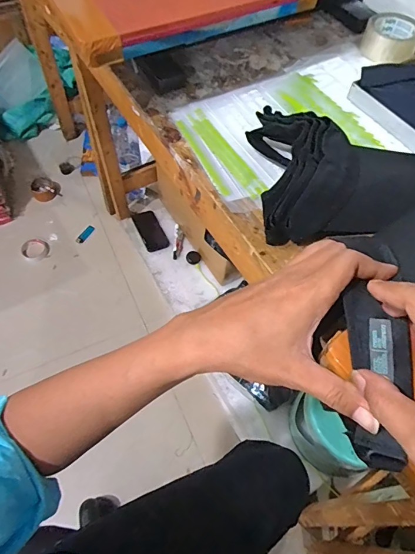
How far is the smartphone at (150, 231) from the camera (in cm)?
139.6
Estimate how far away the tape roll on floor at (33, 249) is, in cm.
136.0
